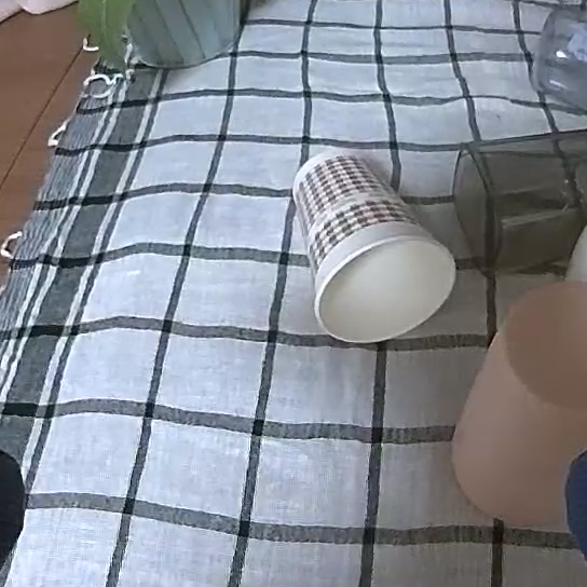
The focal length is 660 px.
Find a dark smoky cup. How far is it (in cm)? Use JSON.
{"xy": [540, 194], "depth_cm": 39.5}
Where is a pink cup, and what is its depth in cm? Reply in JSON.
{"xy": [545, 394], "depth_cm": 21.3}
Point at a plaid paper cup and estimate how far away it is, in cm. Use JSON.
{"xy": [372, 243], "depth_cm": 30.9}
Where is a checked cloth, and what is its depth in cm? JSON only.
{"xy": [194, 448], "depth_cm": 32.7}
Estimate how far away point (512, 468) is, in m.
0.247
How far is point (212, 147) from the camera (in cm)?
46.7
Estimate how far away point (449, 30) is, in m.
0.530
